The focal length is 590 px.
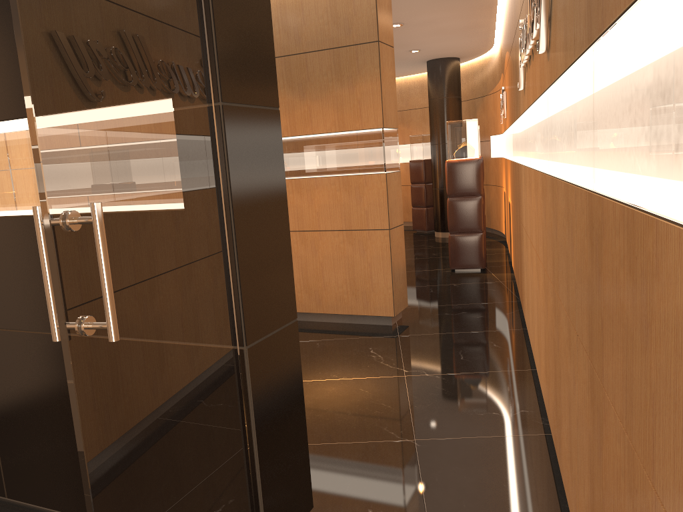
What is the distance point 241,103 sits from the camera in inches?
84.4

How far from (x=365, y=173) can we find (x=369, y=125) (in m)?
0.43

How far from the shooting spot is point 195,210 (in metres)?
1.89

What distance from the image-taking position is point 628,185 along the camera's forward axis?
4.14 feet

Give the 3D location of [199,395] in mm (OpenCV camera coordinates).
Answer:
(-450, 441, 1877)

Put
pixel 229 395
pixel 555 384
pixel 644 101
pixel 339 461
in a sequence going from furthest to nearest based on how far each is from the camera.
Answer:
pixel 339 461 > pixel 555 384 > pixel 229 395 > pixel 644 101

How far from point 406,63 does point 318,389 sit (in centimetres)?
844

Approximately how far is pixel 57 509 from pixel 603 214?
8.89ft

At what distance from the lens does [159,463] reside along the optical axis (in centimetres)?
164

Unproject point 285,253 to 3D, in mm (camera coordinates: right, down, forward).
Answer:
(-232, -12, 2432)

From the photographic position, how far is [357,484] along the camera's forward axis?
2.93 meters

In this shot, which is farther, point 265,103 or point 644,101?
point 265,103

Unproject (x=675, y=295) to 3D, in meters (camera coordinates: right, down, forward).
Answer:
(0.54, 0.06, 0.95)

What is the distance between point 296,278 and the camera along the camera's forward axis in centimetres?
594

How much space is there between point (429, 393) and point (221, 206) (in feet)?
7.95

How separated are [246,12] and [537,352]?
111 inches

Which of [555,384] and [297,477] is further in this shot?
[555,384]

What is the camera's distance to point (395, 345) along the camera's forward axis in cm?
507

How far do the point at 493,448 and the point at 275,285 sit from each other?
165 centimetres

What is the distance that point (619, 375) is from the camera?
1386mm

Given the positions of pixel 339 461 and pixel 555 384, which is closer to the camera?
pixel 555 384

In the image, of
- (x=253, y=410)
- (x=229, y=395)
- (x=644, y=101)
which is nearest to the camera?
(x=644, y=101)

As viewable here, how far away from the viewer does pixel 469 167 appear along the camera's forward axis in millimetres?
7697
